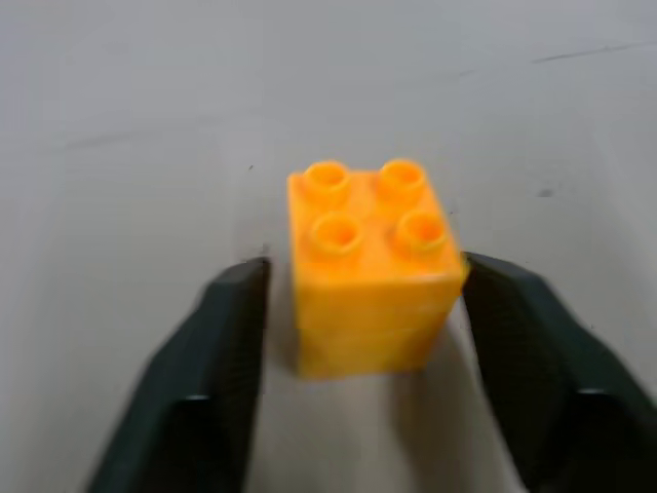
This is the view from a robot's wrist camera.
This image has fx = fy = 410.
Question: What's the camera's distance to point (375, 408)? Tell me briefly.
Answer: Point (375, 408) is at a depth of 0.095 m.

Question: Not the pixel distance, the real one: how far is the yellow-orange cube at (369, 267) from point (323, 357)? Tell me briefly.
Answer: The distance from the yellow-orange cube at (369, 267) to point (323, 357) is 0.028 m.

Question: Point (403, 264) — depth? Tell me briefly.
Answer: From the viewpoint of this photo, point (403, 264) is 0.076 m away.

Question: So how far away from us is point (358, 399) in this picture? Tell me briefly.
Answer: The camera is separated from point (358, 399) by 0.096 m.

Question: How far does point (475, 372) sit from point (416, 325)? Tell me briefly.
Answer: The straight-line distance between point (416, 325) and point (475, 372) is 0.027 m.

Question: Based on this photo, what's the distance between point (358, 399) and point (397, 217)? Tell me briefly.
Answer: The 3D distance between point (358, 399) and point (397, 217) comes to 0.044 m.

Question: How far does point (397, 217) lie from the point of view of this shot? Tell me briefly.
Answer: The distance between the lens and point (397, 217) is 0.084 m.

